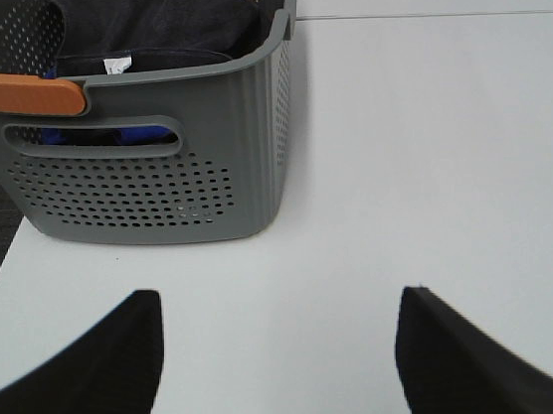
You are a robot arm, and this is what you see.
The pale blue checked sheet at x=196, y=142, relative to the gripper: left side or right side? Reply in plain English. I don't see a pale blue checked sheet.
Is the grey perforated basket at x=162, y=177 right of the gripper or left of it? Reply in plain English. left
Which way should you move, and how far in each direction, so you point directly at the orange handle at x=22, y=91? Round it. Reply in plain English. Translate 0.15 m to the left and 0.03 m up.
